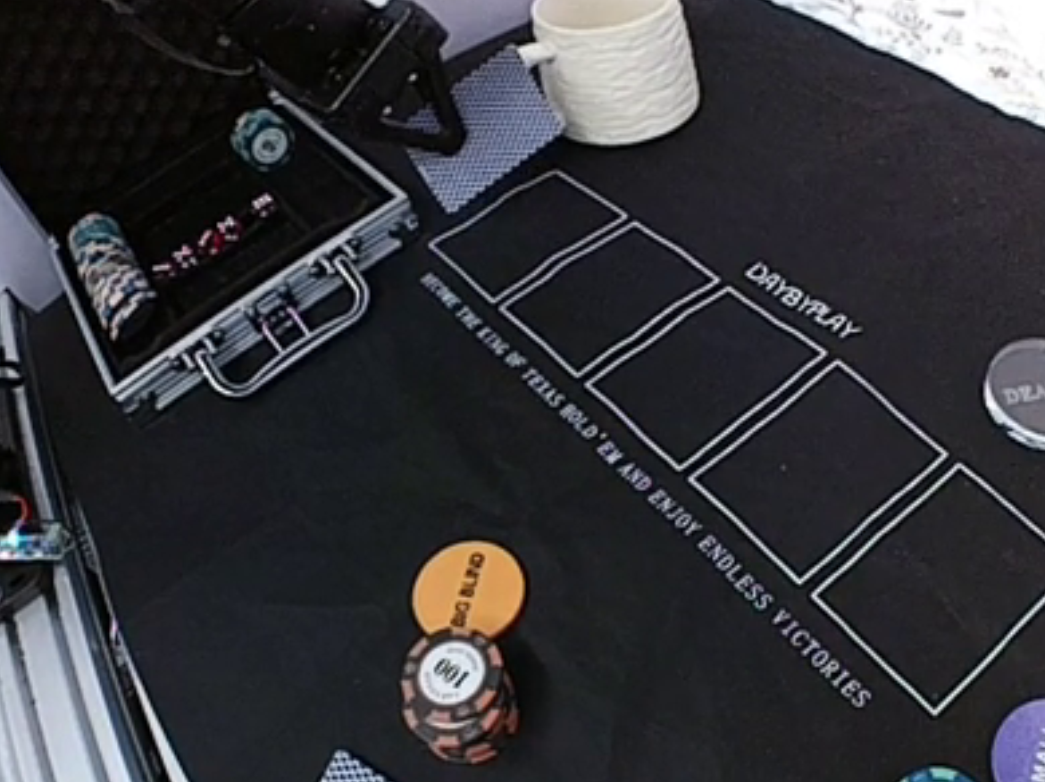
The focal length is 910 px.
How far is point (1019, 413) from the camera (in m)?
0.37
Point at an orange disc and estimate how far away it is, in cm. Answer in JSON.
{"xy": [467, 585], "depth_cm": 38.8}
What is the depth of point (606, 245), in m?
0.49
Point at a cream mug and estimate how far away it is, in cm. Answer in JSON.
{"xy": [612, 49], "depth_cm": 48.6}
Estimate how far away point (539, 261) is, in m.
0.50
